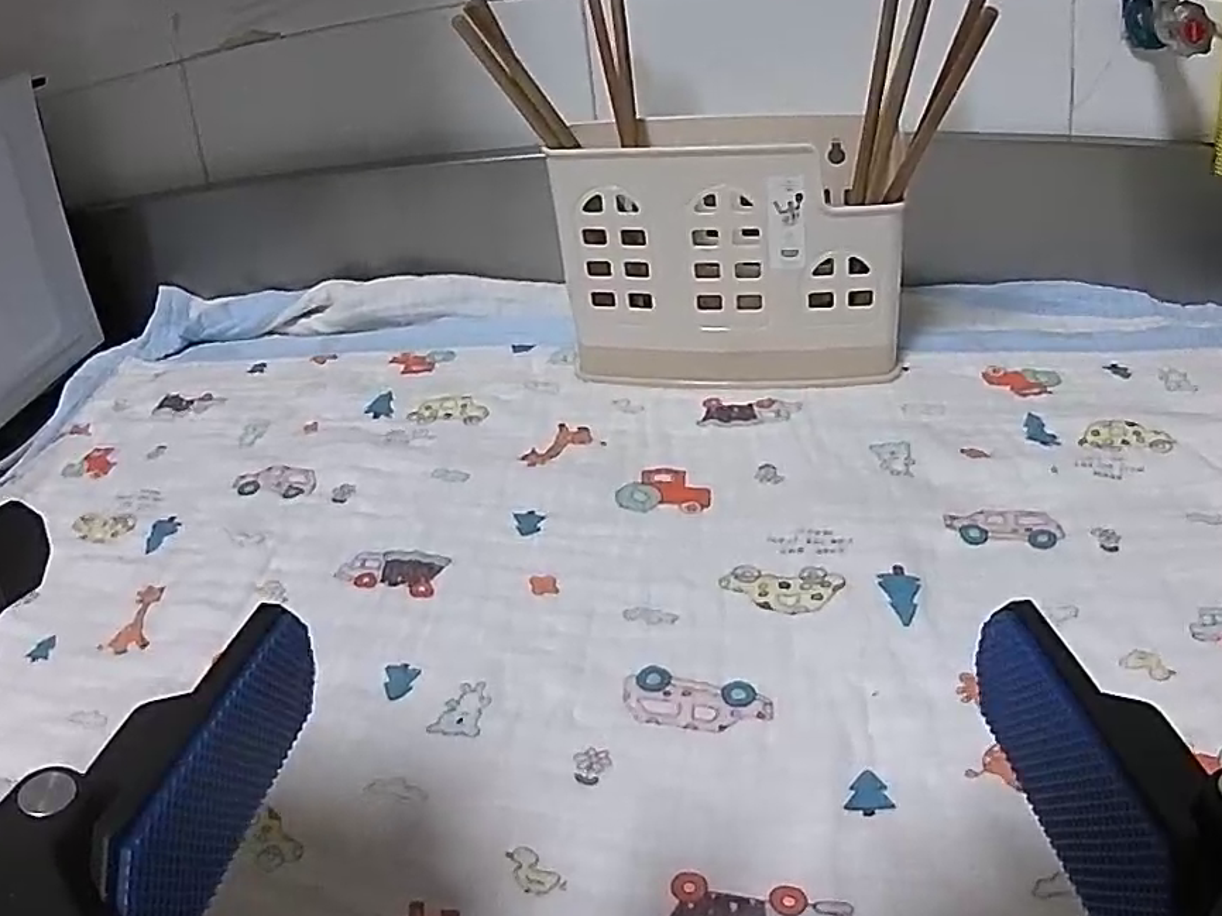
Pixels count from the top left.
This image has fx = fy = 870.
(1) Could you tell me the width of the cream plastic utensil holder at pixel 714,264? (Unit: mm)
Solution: I'd put it at 189mm.
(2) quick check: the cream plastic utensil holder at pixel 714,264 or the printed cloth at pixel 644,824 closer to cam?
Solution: The printed cloth, by the look of it.
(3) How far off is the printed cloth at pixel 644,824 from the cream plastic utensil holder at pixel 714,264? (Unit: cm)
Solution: About 30.0cm apart.
